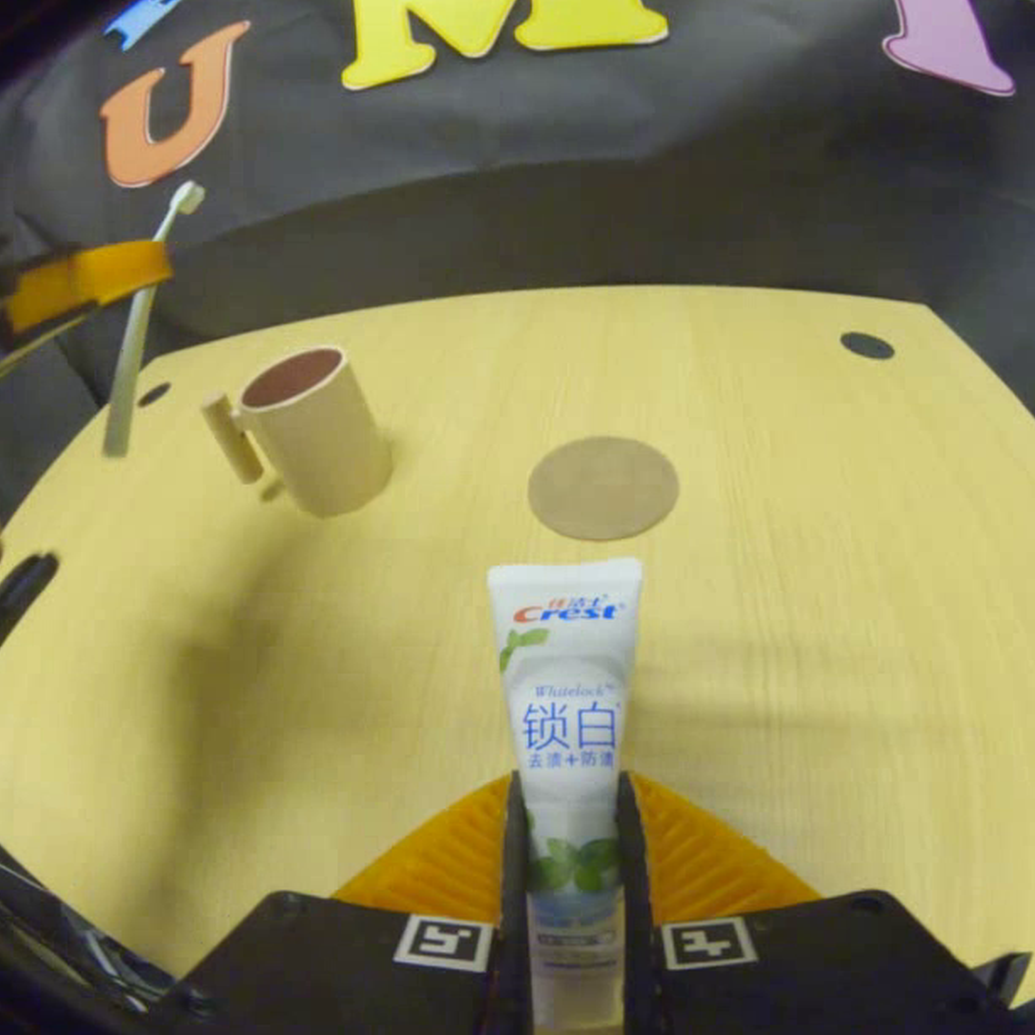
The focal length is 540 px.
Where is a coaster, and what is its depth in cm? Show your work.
Pixel: (603, 487)
Opposite edges: (527, 488), (679, 488)
Size in the image = 679 - 527 = 152 px
Actual size ≈ 8.7 cm
Distance from the camera = focal length × actual size / size in the image = 540 × 8.7 / 152 = 30.9 cm
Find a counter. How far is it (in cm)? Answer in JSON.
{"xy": [885, 593], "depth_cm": 24.6}
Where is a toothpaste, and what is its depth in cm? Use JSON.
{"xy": [564, 711], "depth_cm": 13.1}
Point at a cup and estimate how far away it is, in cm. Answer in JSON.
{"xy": [319, 424], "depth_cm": 26.4}
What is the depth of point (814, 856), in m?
0.17
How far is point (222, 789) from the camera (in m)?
0.19
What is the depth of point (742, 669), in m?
0.23
